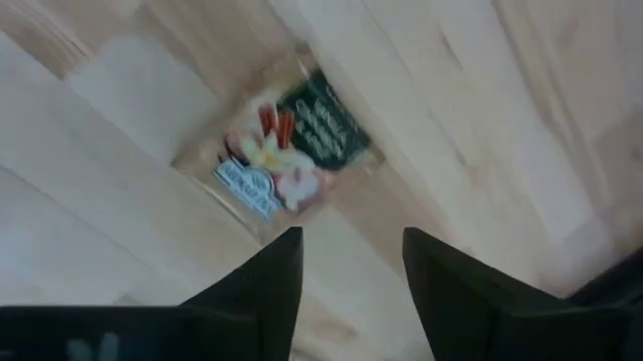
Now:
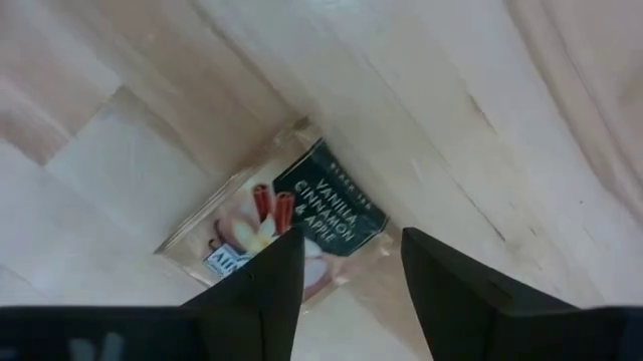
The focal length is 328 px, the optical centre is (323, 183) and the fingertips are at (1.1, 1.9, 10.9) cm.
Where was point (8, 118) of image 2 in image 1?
[28, 30]
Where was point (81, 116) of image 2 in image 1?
[101, 33]
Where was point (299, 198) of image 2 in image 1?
[298, 116]
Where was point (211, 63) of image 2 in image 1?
out of view
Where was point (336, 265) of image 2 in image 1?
[326, 181]
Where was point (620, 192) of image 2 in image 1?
[556, 123]
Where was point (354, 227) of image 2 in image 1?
[344, 144]
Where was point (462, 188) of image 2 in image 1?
[433, 117]
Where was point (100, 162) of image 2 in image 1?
[119, 79]
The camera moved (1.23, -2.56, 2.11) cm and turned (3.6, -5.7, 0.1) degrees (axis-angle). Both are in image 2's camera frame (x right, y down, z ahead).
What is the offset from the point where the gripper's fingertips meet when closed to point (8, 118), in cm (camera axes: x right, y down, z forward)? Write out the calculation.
Match in image 1: (28, 30)
Lens distortion: small
Corrected for the turn = (28, 30) rotated by (-3.6, 5.7, -0.1) degrees = (88, 65)
Parallax in x = 88 − 8 = 80 px
Pixels from centre = 88 − 323 = -235 px
Depth = (focal length × move right − pixels from centre × move ahead) / parallax = (328 × 1.23 − (-235) × 2.11) / 80 = (403.44 − (-495.85)) / 80 = 899.29 / 80 = 11.2 cm
Right of the camera = (x − centre x) × depth / focal length = (8 − 323) × 11.2 / 328 = -10.8 cm
Down from the camera = (y − centre y) × depth / focal length = (118 − 183) × 11.2 / 328 = -2.2 cm
Offset = (right, down, depth) − fingertips = (-10.8, -2.2, 11.2) − (1.1, 1.9, 10.9) = (-11.9, -4.1, 0.3) cm
If I closed now, would that point be between the fingertips? no
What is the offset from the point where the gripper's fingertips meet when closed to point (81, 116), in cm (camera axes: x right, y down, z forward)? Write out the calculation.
Match in image 1: (101, 33)
Lens distortion: small
Corrected for the turn = (101, 33) rotated by (-3.6, 5.7, -0.1) degrees = (150, 65)
Parallax in x = 150 − 81 = 69 px
Pixels from centre = 150 − 323 = -173 px
Depth = (focal length × move right − pixels from centre × move ahead) / parallax = (328 × 1.23 − (-173) × 2.11) / 69 = (403.44 − (-365.03)) / 69 = 768.47 / 69 = 11.1 cm
Right of the camera = (x − centre x) × depth / focal length = (81 − 323) × 11.1 / 328 = -8.2 cm
Down from the camera = (y − centre y) × depth / focal length = (116 − 183) × 11.1 / 328 = -2.3 cm
Offset = (right, down, depth) − fingertips = (-8.2, -2.3, 11.1) − (1.1, 1.9, 10.9) = (-9.3, -4.2, 0.2) cm
If I closed now, would that point be between the fingertips? no
